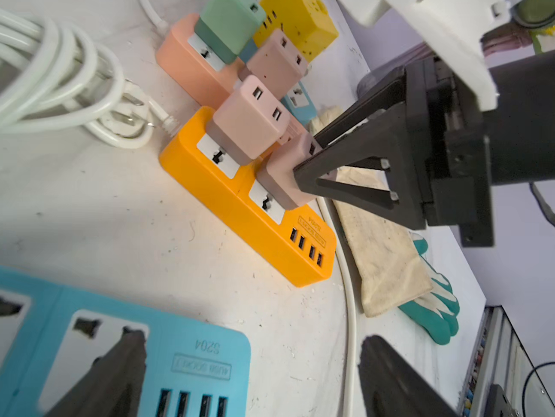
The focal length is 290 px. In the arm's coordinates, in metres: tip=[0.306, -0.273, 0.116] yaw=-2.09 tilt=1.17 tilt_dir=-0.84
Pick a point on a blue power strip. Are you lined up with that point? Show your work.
Blue power strip: pixel (61, 304)
Spot straight below the gripper: (173, 366)
Error right in the picture ≈ -0.054 m
Error up in the picture ≈ 0.018 m
Picture right, in the arm's axes = (cos(yaw), sin(yaw)) = (cos(-2.09), sin(-2.09)) = (-0.496, -0.868)
Picture up, in the arm's axes = (-sin(yaw), cos(yaw)) = (0.868, -0.496)
Move = error right · picture right + error up · picture up = -0.054 · (-0.496, -0.868) + 0.018 · (0.868, -0.496) = (0.042, 0.038) m
Goal = tip + move = (0.306, -0.273) + (0.042, 0.038) = (0.348, -0.235) m
Distance to move = √(0.042² + 0.038²) = 0.057 m
Lined up (within 0.02 m)? 0.057 ≥ 0.02, so no
